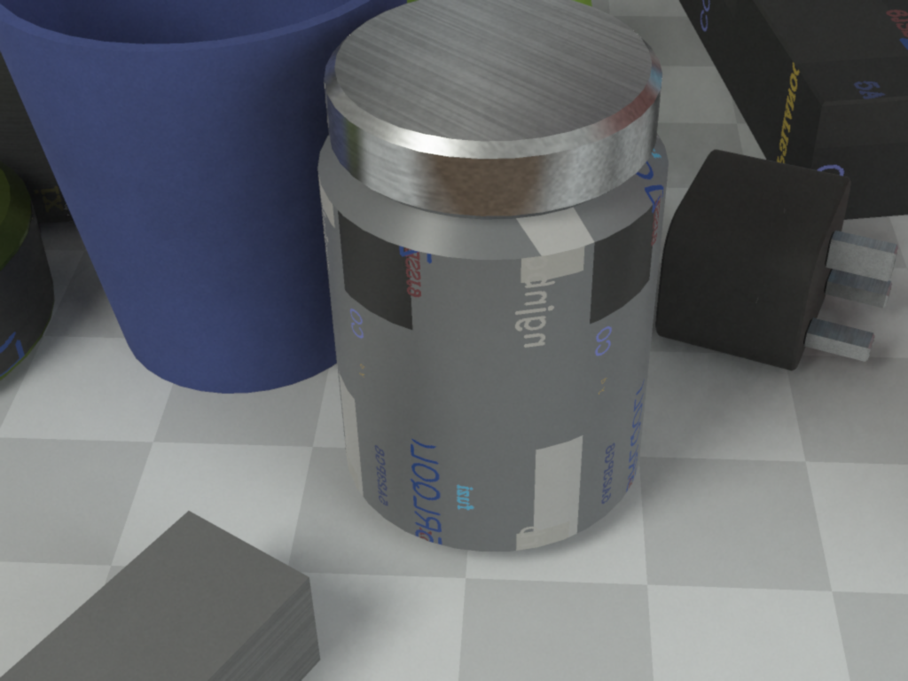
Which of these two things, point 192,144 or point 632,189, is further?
point 192,144

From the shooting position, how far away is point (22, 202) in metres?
0.319

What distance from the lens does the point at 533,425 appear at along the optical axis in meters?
0.244

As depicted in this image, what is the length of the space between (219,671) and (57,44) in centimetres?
11.8

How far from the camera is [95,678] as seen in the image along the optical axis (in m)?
0.221

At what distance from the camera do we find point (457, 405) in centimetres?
24.1

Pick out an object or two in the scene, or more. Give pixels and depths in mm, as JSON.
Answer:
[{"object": "jar", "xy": [493, 263], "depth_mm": 220}]

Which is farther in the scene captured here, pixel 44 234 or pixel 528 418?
pixel 44 234

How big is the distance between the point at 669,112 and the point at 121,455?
0.207 meters

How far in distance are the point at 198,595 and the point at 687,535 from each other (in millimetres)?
103

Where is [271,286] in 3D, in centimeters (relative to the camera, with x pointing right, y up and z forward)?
(-4.0, 1.2, 28.9)

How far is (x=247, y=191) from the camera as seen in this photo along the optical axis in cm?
26.8

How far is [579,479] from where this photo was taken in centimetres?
25.9

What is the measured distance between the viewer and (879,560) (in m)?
0.269

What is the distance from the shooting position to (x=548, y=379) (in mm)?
238

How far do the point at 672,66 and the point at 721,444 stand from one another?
7.02 inches

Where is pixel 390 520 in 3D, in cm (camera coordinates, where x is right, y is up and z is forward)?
(-1.3, -3.7, 27.2)

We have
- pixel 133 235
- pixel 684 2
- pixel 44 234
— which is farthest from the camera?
pixel 684 2
